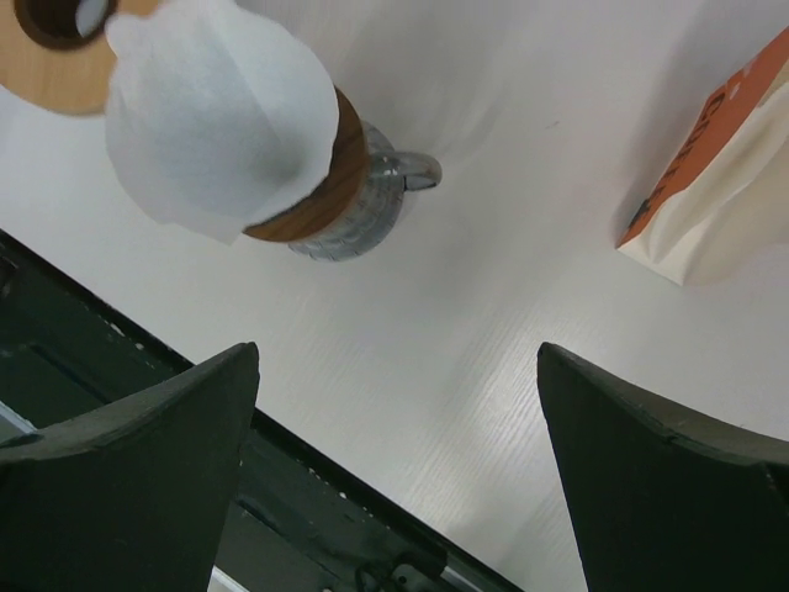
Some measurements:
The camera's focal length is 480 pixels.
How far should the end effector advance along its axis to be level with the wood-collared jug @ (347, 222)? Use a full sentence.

Moving straight along its axis, the tool tip reaches the level of the wood-collared jug @ (347, 222) after 14.1cm.

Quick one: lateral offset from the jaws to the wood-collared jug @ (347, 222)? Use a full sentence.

To line the gripper up with the wood-collared jug @ (347, 222), it needs to move 3.1cm left.

